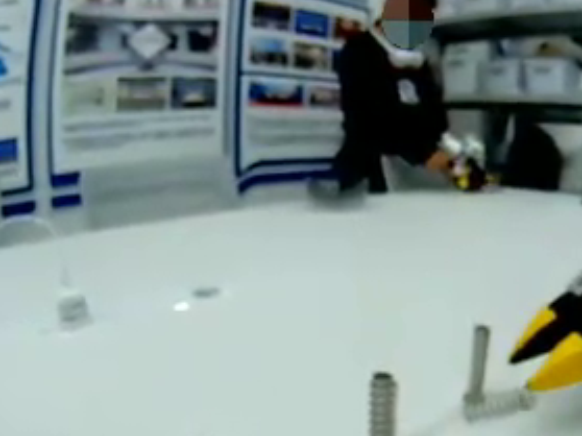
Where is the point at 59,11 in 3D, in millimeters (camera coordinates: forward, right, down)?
(1744, -1154, -973)

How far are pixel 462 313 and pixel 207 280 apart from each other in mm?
334

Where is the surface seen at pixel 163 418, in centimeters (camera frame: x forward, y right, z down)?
(28.1, -9.6, 13.6)

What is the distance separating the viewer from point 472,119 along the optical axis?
132.90 inches

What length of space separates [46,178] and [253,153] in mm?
1127

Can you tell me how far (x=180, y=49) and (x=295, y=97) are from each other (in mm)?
748

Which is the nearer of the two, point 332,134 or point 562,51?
point 332,134

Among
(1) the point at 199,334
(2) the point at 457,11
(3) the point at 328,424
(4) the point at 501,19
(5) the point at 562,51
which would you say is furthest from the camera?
(5) the point at 562,51

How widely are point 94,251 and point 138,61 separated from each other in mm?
1539

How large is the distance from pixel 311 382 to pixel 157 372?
0.132 metres

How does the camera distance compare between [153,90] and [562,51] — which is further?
[562,51]

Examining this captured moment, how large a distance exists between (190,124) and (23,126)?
0.869m

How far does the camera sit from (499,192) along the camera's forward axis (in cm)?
153.9

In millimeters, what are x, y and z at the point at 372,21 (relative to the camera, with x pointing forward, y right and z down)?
(2755, 489, -1331)

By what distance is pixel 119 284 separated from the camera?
58.2 centimetres

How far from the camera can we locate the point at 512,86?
244.1 cm

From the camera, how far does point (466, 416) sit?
0.854 ft

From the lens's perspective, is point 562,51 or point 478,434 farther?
point 562,51

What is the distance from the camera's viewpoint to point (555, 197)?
1425 millimetres

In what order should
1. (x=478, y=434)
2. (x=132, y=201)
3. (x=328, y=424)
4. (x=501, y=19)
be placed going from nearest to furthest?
1. (x=478, y=434)
2. (x=328, y=424)
3. (x=132, y=201)
4. (x=501, y=19)

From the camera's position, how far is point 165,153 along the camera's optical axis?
2.183 m

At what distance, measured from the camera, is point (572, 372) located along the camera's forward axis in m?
0.223

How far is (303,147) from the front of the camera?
2.618m
